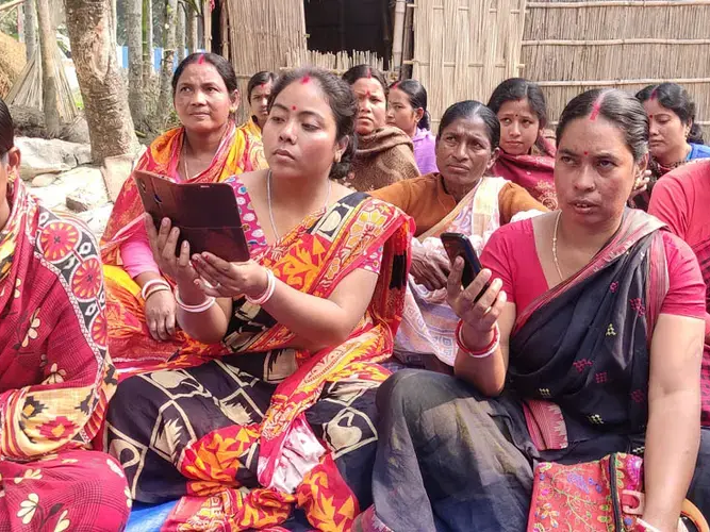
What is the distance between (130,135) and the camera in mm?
8082

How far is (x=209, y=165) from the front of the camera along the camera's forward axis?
164 inches

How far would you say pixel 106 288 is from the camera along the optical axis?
142 inches

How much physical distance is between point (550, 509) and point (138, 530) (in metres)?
1.38

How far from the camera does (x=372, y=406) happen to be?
2724mm

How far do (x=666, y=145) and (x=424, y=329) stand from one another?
2.26 meters

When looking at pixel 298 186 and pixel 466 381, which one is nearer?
pixel 466 381

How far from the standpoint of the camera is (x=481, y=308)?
2.11 metres

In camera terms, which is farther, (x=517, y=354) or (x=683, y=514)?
(x=517, y=354)

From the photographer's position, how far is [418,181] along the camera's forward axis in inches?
158

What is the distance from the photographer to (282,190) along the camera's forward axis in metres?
3.07

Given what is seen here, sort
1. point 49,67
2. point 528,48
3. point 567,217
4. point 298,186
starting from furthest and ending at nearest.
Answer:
point 49,67 → point 528,48 → point 298,186 → point 567,217

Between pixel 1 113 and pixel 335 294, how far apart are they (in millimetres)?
1297

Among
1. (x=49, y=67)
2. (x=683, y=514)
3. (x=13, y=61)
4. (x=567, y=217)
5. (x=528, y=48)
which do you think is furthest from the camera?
(x=13, y=61)

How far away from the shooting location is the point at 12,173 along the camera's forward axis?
2.40 metres

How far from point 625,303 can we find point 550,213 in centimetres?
48

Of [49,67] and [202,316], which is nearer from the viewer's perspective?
[202,316]

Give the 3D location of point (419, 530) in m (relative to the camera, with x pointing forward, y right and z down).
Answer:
(2.20, 0.19, 0.79)

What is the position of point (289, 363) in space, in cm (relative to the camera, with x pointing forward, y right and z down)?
(299, -27, 40)

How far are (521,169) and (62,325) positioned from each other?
3034mm

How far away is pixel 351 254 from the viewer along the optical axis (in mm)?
2881

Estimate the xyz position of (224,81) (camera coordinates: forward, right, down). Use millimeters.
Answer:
(4228, -750, -1058)

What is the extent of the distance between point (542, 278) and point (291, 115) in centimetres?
116
